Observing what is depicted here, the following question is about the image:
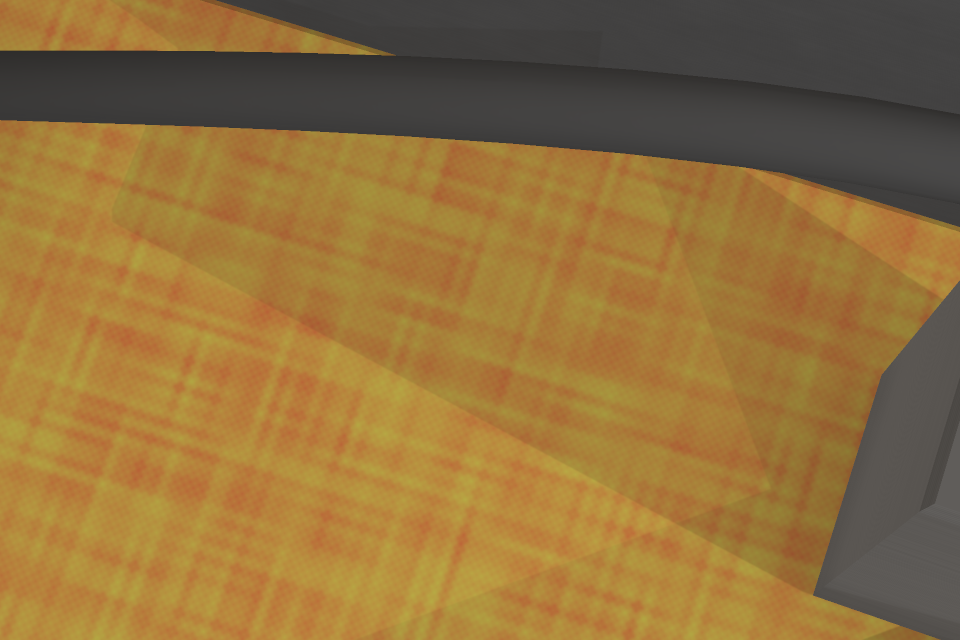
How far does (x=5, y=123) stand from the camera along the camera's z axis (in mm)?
538

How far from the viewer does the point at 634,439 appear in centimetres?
51.7

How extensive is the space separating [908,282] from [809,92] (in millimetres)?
208

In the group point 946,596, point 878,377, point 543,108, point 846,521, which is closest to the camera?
point 543,108

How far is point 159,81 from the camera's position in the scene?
377 millimetres

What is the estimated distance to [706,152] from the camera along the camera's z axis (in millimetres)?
332

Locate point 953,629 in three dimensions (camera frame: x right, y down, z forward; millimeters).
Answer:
(110, 72, 483)

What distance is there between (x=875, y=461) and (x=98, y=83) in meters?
0.198

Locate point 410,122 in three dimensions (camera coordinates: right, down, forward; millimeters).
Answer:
(-12, -34, 352)

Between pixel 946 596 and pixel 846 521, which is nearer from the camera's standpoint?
pixel 946 596

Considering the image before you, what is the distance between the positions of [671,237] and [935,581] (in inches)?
5.09

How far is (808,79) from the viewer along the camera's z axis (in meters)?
0.872

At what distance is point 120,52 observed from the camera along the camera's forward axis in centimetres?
38.9

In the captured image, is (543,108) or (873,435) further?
(873,435)

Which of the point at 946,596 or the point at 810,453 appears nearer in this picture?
the point at 946,596

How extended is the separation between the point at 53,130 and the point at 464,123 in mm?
220

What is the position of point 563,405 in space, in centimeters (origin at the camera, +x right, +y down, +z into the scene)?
(2.1, 2.1, 51.9)

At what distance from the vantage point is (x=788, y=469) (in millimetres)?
515

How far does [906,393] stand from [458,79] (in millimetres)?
158

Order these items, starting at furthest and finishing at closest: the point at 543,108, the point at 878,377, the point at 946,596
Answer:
the point at 878,377
the point at 946,596
the point at 543,108

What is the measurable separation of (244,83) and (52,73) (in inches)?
1.88

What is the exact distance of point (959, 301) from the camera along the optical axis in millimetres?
422

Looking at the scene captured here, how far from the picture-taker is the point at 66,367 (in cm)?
52.2
